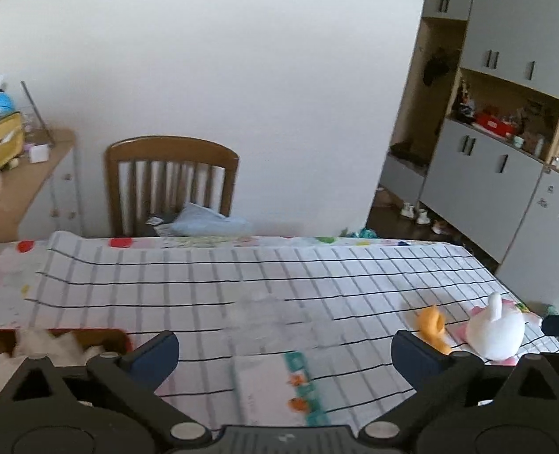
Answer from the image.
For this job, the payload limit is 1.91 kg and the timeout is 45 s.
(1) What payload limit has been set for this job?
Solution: 1.91 kg
(2) Which one is less deep in the scene, pixel (x=151, y=89) or the side cabinet at (x=24, y=180)?
Solution: the side cabinet at (x=24, y=180)
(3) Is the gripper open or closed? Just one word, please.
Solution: Open
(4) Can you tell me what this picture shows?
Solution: A black two-fingered gripper is held over a cloth-covered table with a few items on it, in a room with a chair and cabinets.
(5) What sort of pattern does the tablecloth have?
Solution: It has thin dark lines crossing it, with rows of brownish blocks on a white background.
